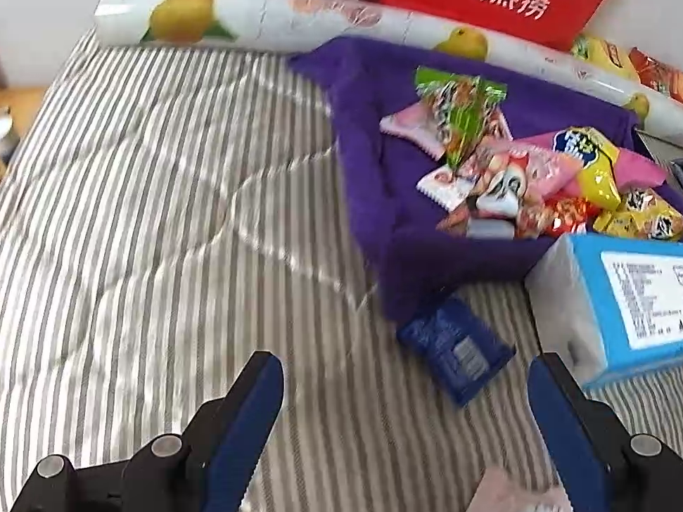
> To slide the blue tissue pack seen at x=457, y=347 away from the centre of the photo, which side of it should you push on, left or right?
left
> Seen through the front of a slide of this image, which side holds the blue tissue pack, right or left?
right
